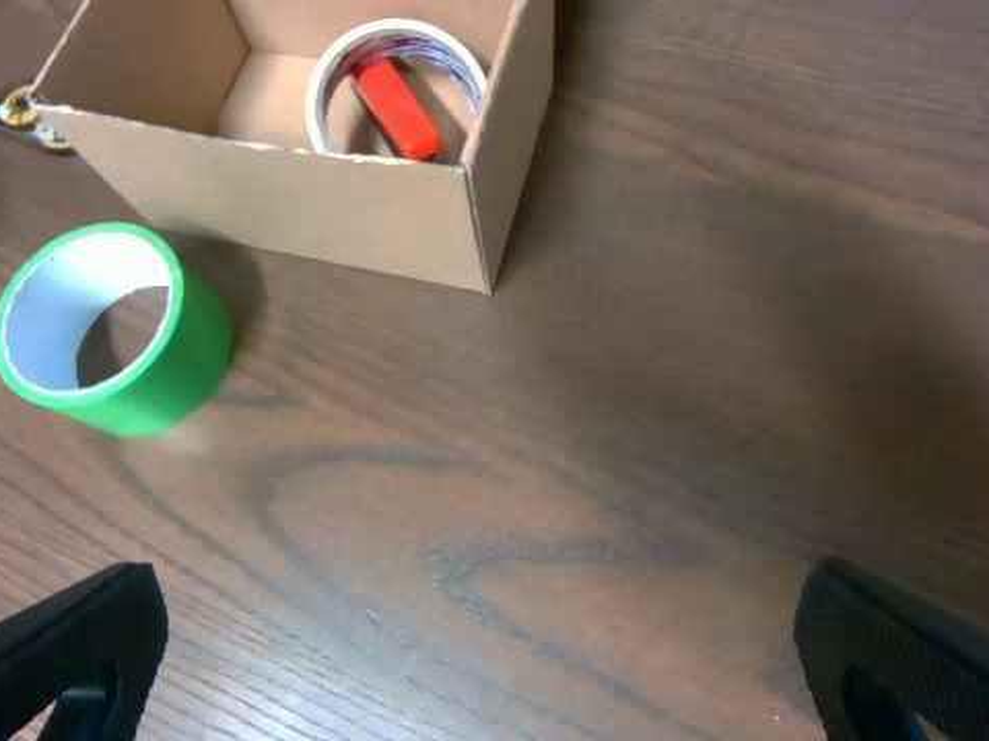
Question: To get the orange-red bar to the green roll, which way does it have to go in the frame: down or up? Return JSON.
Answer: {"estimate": "down"}

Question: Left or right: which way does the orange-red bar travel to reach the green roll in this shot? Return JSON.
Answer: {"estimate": "left"}

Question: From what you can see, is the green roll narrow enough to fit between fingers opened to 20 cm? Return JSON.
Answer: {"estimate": true}

